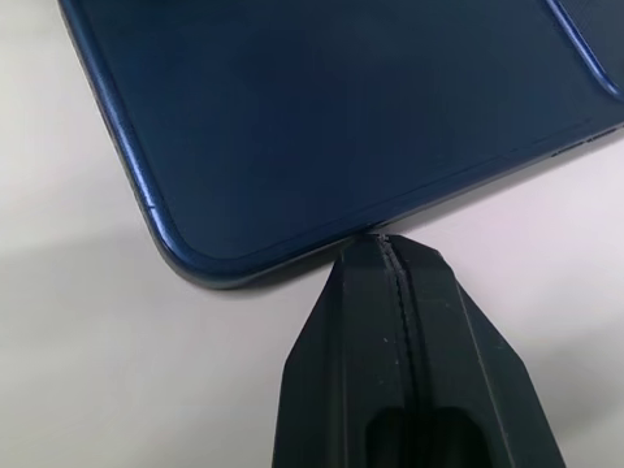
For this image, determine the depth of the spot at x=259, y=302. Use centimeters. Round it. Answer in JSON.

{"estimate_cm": 9}

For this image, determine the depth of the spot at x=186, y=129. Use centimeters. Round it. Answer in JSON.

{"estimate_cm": 9}

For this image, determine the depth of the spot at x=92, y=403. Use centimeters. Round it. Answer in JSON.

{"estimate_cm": 8}

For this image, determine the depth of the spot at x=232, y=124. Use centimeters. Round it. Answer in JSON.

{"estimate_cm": 9}

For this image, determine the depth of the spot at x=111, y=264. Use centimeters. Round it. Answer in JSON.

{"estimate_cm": 9}

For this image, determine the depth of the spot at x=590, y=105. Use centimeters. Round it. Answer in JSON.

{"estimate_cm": 12}

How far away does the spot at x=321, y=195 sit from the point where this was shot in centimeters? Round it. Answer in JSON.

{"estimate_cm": 9}

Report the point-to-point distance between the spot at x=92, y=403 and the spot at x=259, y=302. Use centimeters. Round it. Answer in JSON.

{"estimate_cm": 3}

